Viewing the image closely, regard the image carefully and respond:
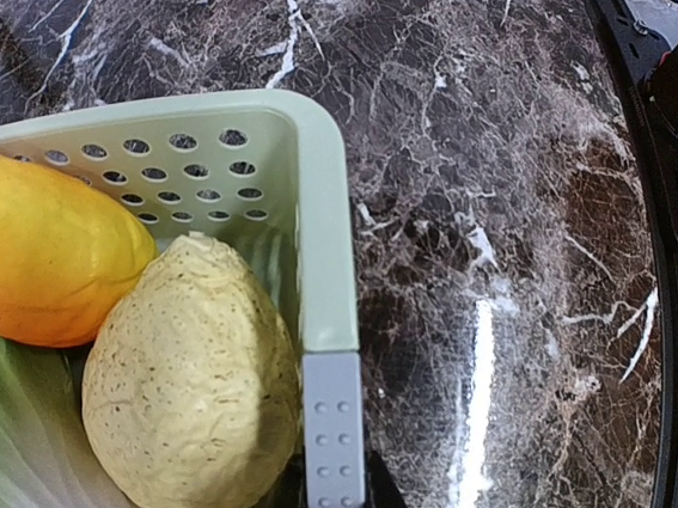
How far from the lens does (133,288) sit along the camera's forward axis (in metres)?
0.105

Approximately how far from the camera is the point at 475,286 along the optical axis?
172 mm

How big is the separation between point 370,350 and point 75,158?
129 millimetres

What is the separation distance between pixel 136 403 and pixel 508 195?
0.178 meters

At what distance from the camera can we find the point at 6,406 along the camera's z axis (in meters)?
0.090

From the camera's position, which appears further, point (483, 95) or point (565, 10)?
point (565, 10)

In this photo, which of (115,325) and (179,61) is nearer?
(115,325)

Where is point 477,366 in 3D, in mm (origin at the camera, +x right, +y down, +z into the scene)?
(58, 47, 161)

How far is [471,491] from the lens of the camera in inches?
5.68

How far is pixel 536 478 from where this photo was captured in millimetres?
146

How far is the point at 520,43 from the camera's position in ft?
0.737

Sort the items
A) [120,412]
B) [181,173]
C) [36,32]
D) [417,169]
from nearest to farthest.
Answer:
[120,412] → [181,173] → [417,169] → [36,32]

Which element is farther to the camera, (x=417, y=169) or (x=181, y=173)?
(x=417, y=169)

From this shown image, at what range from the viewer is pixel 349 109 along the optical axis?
198 millimetres

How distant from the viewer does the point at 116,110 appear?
0.098 m

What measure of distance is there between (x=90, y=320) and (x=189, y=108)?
6.8 centimetres

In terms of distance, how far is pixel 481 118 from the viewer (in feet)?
0.660

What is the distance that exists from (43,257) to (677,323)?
0.278m

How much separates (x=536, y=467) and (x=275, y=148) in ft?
0.538

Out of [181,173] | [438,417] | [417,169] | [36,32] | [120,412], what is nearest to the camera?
[120,412]

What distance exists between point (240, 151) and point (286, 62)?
0.398 ft

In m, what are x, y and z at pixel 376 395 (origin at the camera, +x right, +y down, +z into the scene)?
(0.015, 0.056, 0.156)

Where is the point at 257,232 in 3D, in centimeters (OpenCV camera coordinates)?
(-3.1, -0.8, 15.5)
